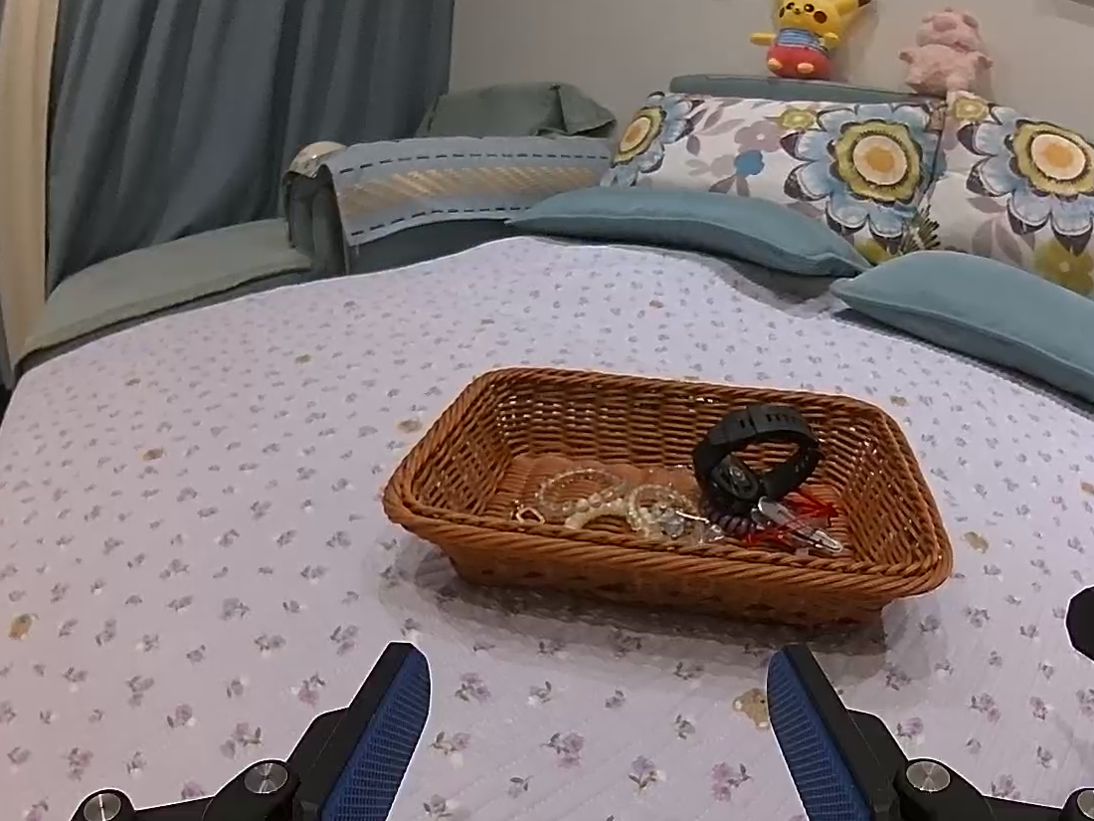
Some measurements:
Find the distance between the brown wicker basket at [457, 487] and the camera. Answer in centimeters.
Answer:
roughly 35.9 centimeters
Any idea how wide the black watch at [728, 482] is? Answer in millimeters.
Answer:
roughly 69 millimeters
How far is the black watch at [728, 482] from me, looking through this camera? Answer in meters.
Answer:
roughly 0.348 meters
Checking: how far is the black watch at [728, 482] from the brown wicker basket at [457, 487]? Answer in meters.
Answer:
roughly 0.158 meters
